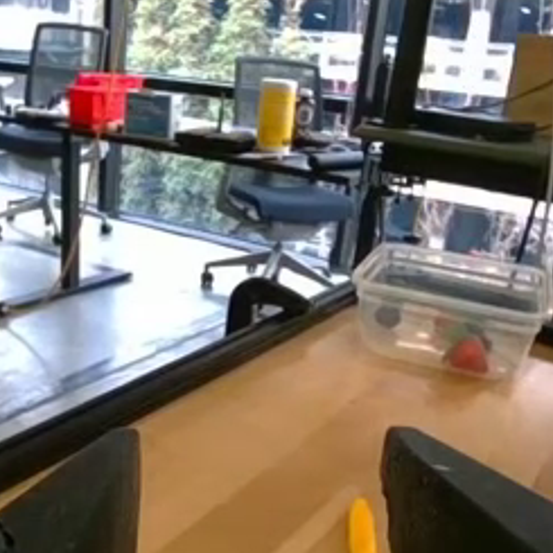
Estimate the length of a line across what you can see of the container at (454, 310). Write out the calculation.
Physical size: about 14.7 cm
Edge pixels: (359, 294), (541, 328)
Size in pixels = sqrt((541 - 359)^2 + (328 - 294)^2) = 185 px
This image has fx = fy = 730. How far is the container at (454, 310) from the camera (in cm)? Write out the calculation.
Depth = focal length * physical size / size in pixels = 730 * 14.7 / 185 = 58.0 cm
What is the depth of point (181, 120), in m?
2.478
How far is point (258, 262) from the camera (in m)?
3.620
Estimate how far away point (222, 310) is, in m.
3.247
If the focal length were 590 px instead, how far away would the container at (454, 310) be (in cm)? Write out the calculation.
Depth = focal length * physical size / size in pixels = 590 * 14.7 / 185 = 46.9 cm
